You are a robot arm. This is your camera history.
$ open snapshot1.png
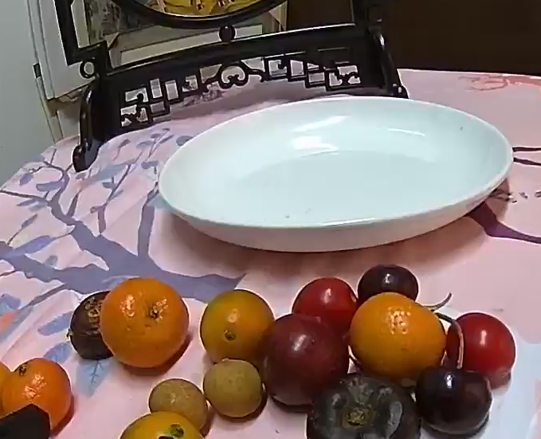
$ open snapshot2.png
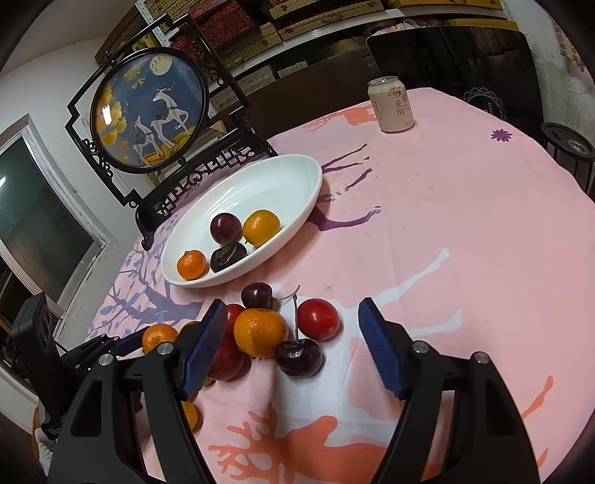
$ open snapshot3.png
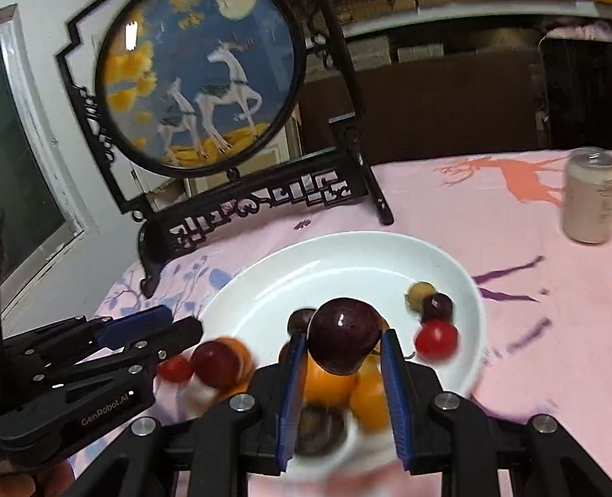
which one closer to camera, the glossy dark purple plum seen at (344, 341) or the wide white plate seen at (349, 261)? The nearer one is the glossy dark purple plum.
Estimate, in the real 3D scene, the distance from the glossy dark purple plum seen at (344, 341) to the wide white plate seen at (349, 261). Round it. I'd say 23 centimeters.
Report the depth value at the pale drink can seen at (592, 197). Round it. About 22 centimeters.
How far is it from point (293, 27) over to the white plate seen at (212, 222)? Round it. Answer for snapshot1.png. About 115 centimeters apart.
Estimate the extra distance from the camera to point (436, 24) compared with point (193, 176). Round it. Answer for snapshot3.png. Depth difference is 40 centimeters.
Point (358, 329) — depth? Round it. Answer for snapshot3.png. Estimated at 12 centimeters.
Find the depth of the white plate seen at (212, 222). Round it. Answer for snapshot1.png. The white plate seen at (212, 222) sits about 27 centimeters away.
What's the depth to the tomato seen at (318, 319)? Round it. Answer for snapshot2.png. It's roughly 14 centimeters from the lens.
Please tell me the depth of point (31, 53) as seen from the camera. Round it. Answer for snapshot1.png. Approximately 133 centimeters.
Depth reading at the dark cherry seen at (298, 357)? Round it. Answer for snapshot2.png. About 13 centimeters from the camera.
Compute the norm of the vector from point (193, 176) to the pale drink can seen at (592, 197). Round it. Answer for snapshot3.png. 49 centimeters
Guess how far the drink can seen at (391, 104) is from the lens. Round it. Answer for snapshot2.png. 28 centimeters or so.
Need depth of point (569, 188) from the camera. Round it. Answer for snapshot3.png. 24 centimeters.
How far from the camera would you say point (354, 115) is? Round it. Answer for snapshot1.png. Depth: 45 centimeters.
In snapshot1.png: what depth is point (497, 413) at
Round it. Roughly 17 centimeters.
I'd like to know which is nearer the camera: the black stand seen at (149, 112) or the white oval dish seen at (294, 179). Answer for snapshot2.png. The white oval dish.
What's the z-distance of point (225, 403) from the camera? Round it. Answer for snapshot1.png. 19 centimeters from the camera.
